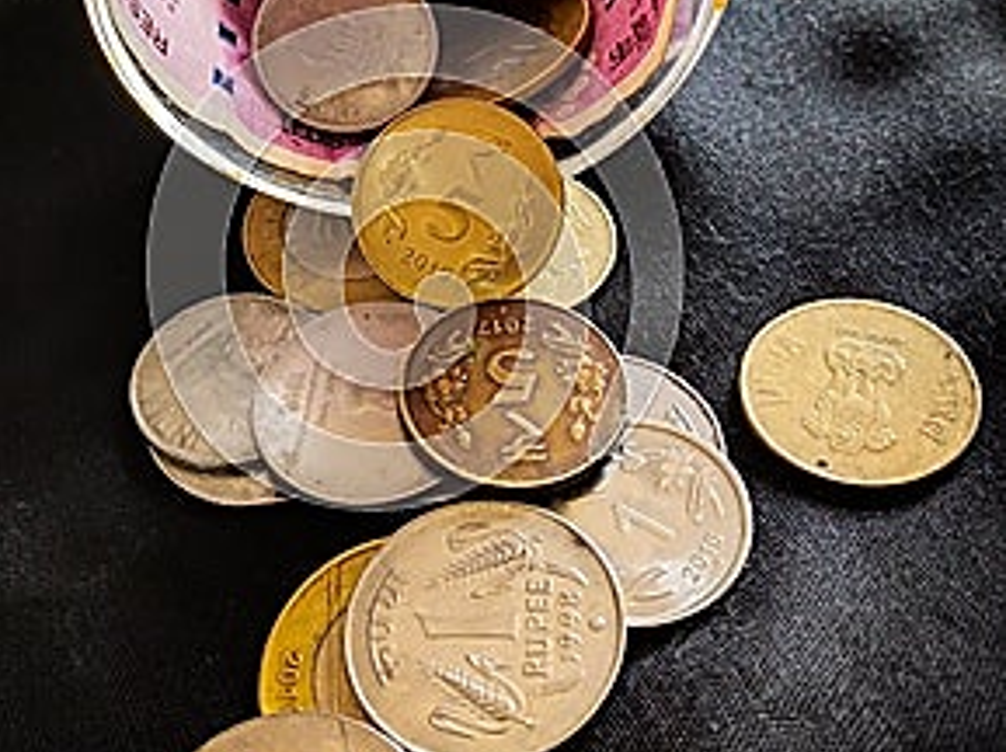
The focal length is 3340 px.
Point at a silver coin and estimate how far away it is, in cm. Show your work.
Position in the image: (666, 523)
Opposite edges: (642, 423), (690, 614)
Span in the image = √((690 - 642)² + (614 - 423)²) = 197 px
True span ≈ 2.1 cm
Depth = focal length · true span / span in the image = 3340 · 2.1 / 197 = 35.6 cm
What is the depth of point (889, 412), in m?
0.363
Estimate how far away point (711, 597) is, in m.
0.350
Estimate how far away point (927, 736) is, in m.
0.340
